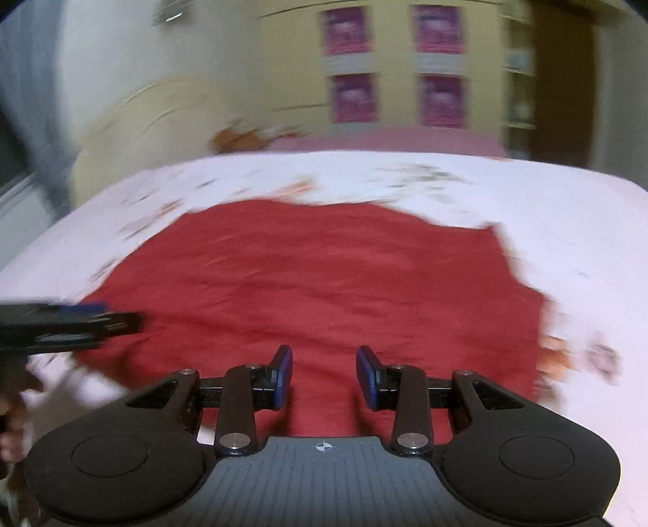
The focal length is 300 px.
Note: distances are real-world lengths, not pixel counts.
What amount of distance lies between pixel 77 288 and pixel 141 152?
4.208 ft

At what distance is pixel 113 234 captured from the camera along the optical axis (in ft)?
1.70

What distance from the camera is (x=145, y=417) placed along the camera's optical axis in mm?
62

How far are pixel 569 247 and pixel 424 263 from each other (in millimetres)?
231

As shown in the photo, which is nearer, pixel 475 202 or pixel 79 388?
pixel 79 388

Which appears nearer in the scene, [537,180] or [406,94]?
[537,180]

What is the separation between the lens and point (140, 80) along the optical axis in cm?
115.3

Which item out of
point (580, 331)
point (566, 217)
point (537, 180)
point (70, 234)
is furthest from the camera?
point (70, 234)

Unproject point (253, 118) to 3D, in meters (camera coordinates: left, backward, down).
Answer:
(0.596, -2.169, -1.275)

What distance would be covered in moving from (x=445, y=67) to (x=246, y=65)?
5.095 ft

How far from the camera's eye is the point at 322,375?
0.17m

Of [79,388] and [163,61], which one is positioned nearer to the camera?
[79,388]

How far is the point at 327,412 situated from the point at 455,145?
1810 millimetres

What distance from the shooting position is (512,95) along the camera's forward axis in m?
2.00

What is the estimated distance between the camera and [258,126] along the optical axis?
2257 millimetres

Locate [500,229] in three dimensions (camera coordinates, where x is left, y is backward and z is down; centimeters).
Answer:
(-23.4, -36.4, -6.7)

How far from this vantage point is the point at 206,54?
4.987 ft

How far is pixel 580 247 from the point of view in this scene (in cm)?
31.3

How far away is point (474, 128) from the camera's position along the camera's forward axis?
6.786 feet

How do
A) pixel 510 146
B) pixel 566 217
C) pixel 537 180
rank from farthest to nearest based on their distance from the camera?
1. pixel 510 146
2. pixel 537 180
3. pixel 566 217

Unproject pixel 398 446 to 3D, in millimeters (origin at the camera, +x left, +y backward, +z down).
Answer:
(-15, -59, 37)

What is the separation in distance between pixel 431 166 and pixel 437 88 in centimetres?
198.2

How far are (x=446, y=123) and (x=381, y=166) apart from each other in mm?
2024
